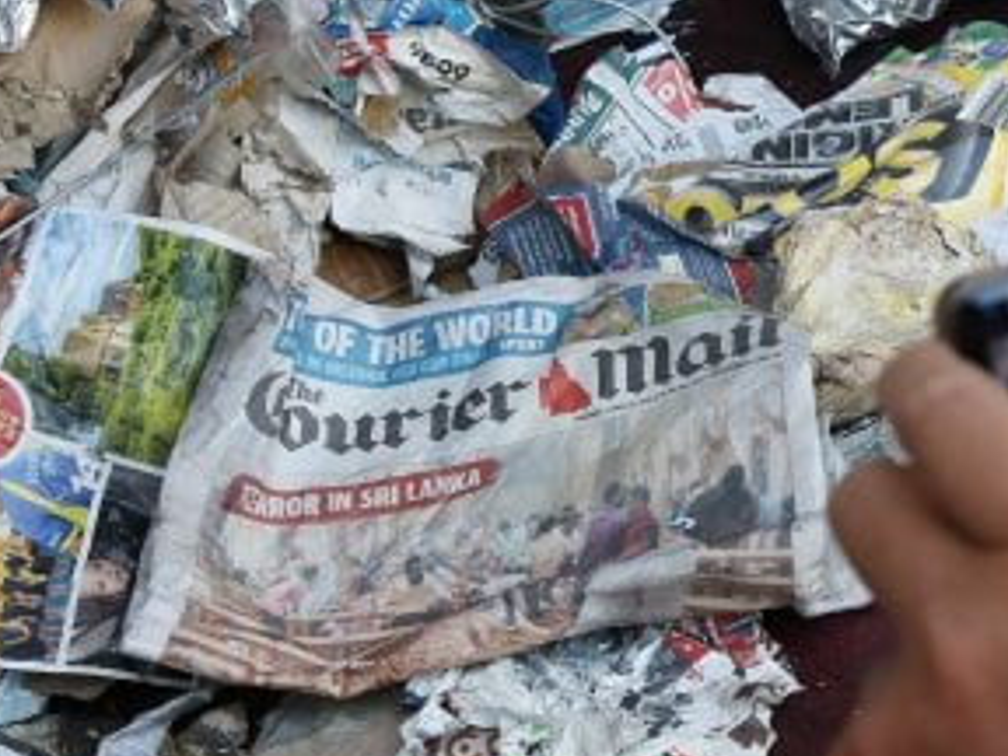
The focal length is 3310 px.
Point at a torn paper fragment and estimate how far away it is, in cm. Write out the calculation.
Pixel: (607, 708)
Edges: (404, 740), (796, 680)
Apparent size = sqrt((796 - 404)^2 + (740 - 680)^2) = 397 px
Actual size ≈ 13.5 cm
Depth = focal length * actual size / apparent size = 3310 * 13.5 / 397 = 112.6 cm
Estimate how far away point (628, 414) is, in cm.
117.8
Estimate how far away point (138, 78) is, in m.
1.272
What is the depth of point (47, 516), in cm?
113.7
